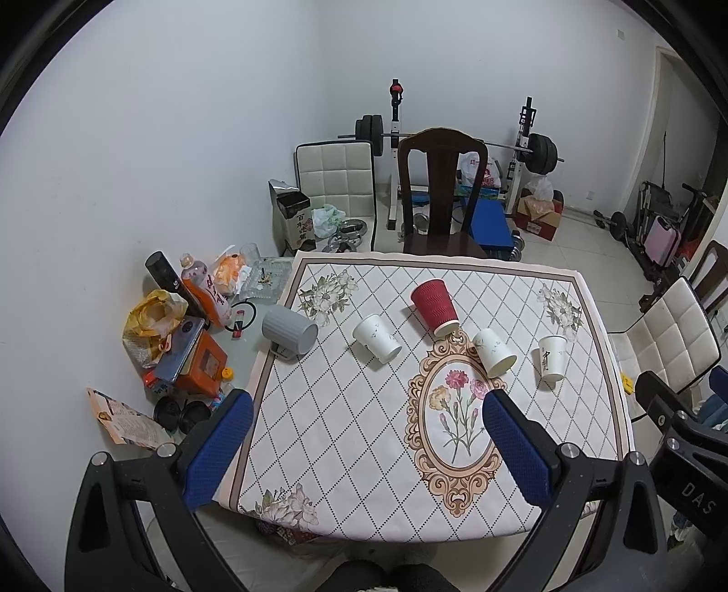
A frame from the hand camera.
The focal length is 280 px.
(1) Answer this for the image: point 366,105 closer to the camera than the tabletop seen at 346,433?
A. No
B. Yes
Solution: A
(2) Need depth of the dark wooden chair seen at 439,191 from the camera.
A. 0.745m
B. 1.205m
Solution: B
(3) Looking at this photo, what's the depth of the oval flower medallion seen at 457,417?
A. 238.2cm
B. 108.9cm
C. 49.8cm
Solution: C
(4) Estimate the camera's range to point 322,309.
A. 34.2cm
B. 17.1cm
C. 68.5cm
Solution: C
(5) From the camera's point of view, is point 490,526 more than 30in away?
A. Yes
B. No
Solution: B
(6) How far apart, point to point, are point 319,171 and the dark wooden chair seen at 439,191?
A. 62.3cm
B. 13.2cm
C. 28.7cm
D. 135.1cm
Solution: A
